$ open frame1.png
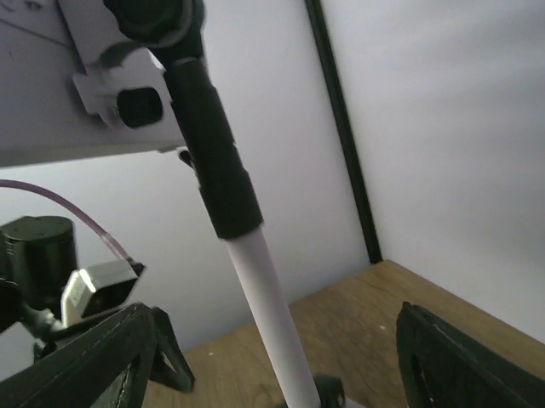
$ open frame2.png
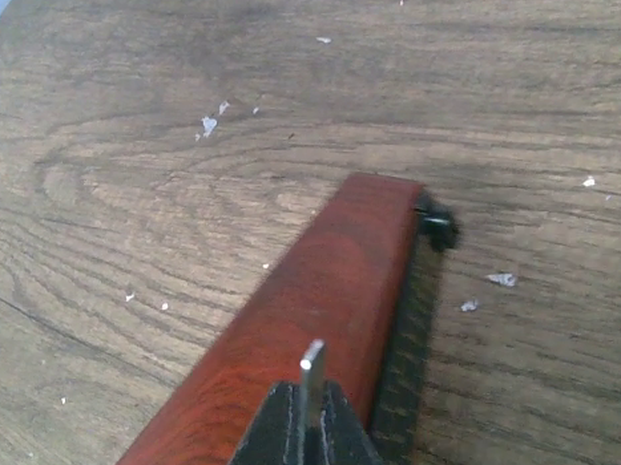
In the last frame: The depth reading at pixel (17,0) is 52 cm.
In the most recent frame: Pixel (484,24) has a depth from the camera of 27 cm.
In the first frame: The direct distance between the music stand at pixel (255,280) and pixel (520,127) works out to 45 cm.
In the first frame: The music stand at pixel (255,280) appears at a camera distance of 16 cm.
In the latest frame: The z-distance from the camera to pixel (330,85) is 29 cm.
